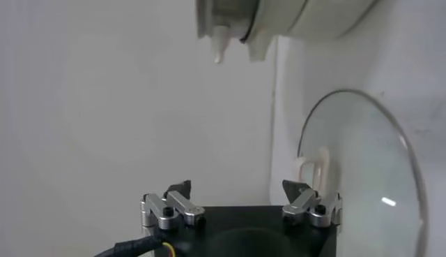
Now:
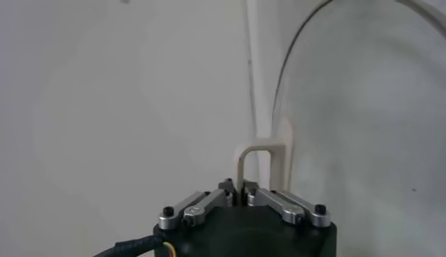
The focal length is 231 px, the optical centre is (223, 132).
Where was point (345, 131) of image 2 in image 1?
[336, 158]
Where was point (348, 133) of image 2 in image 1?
[338, 159]
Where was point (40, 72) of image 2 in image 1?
[116, 83]
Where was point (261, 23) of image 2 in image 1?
[288, 71]
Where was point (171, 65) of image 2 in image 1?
[214, 89]
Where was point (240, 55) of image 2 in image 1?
[266, 87]
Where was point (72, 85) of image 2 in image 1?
[138, 95]
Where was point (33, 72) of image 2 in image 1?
[111, 83]
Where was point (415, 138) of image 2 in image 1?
[367, 167]
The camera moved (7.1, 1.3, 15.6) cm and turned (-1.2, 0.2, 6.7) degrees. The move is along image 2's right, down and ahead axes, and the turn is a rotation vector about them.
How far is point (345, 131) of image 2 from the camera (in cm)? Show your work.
Match in image 1: (336, 158)
Lens distortion: small
With the camera's turn undone = (336, 158) rotated by (1.2, -0.2, -6.7) degrees = (337, 140)
Disparity in y = 140 - 131 = 9 px, too small to triangulate
Depth by eye ≈ 20.3 cm
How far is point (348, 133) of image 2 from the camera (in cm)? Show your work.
Match in image 1: (338, 159)
Lens distortion: small
With the camera's turn undone = (338, 159) rotated by (1.2, -0.2, -6.7) degrees = (339, 141)
Disparity in x = 339 - 348 = -9 px, too small to triangulate
Depth by eye ≈ 19.9 cm
